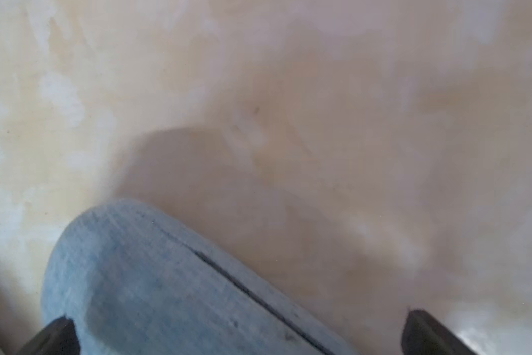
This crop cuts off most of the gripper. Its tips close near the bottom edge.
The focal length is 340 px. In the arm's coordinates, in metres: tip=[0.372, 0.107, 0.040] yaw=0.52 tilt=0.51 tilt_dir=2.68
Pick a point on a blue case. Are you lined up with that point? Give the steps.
Blue case: at (188, 323)
Spot straight below the gripper: (247, 336)
Gap right in the image ≈ -0.017 m
Gap up in the image ≈ 0.002 m
Image right, in the arm's axes = (cos(yaw), sin(yaw)) = (cos(0.52), sin(0.52)) = (0.868, 0.497)
Image up, in the arm's axes = (-sin(yaw), cos(yaw)) = (-0.497, 0.868)
Move = gap right · image right + gap up · image up = -0.017 · (0.868, 0.497) + 0.002 · (-0.497, 0.868) = (-0.016, -0.007) m
Target = tip + move = (0.372, 0.107) + (-0.016, -0.007) = (0.356, 0.100) m
Distance to move = √((-0.016)² + (-0.007)²) = 0.017 m
Lined up (within 0.02 m)? 0.017 < 0.02, so yes
